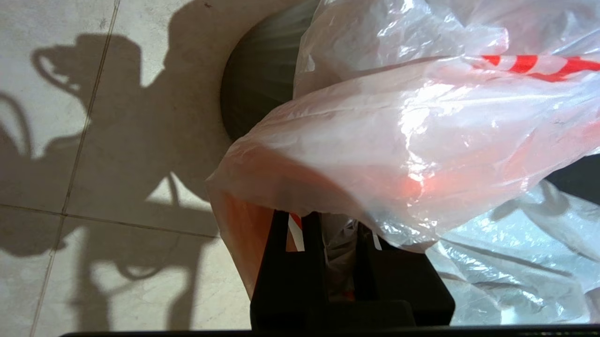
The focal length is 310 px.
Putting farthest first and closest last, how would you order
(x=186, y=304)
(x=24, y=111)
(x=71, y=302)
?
1. (x=186, y=304)
2. (x=71, y=302)
3. (x=24, y=111)

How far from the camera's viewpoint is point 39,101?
28.2 cm

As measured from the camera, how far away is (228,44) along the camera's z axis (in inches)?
13.19

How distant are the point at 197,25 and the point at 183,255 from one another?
25.9 centimetres

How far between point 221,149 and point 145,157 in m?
0.080

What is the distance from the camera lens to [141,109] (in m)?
0.316

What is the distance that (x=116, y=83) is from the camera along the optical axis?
0.991 ft

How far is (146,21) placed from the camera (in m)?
0.301

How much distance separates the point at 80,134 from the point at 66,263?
0.137 m

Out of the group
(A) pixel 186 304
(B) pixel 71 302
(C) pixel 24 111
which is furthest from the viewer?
(A) pixel 186 304

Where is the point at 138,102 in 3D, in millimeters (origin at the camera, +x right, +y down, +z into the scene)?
(-166, -74, 313)

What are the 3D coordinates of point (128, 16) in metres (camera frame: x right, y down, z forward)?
(-0.166, -0.153, 0.294)

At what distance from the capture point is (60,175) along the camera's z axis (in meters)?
0.300

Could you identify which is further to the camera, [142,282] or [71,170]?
[142,282]

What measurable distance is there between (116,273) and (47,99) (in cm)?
19.1

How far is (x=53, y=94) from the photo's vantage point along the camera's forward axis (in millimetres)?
284

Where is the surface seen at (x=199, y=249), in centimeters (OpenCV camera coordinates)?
(-12.2, 9.2, 36.9)

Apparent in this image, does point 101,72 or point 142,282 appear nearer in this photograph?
point 101,72

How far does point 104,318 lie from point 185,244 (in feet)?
0.392

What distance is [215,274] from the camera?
0.384 meters

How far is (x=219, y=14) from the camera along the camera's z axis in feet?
1.066

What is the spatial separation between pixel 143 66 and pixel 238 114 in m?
0.106

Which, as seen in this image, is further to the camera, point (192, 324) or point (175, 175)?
point (192, 324)
